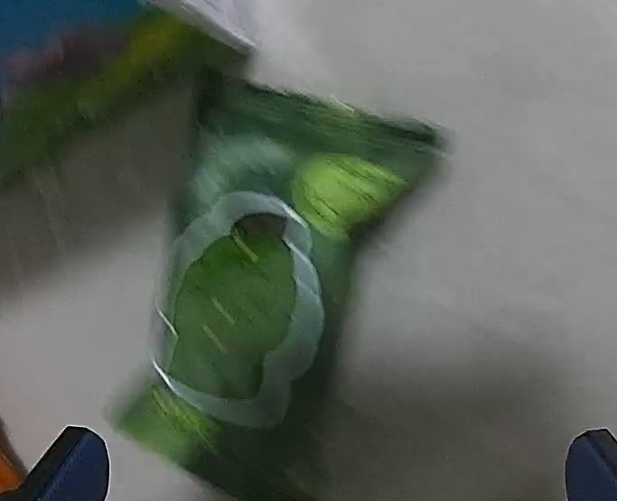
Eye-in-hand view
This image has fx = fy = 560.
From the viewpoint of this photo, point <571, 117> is 14.0 cm away.
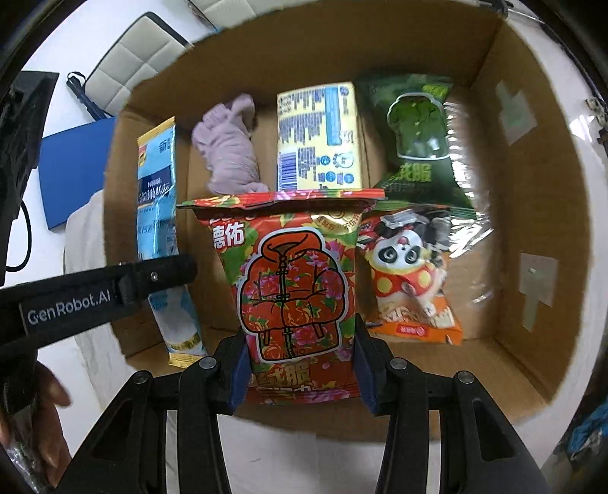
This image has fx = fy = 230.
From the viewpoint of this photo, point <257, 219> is 8.8 cm away.
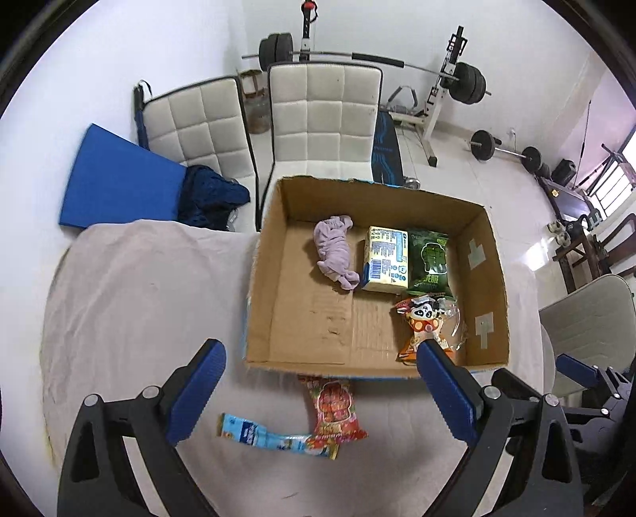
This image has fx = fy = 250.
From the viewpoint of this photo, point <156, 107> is 55.2 cm away.
